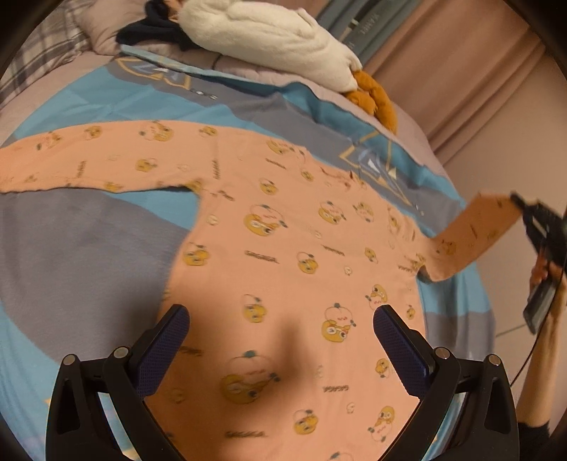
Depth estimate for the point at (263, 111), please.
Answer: around 38.1 centimetres
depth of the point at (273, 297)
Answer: around 19.9 centimetres
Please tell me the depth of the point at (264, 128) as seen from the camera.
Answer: around 34.7 centimetres
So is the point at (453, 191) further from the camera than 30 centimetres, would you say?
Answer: yes
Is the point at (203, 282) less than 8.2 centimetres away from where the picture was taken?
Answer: no
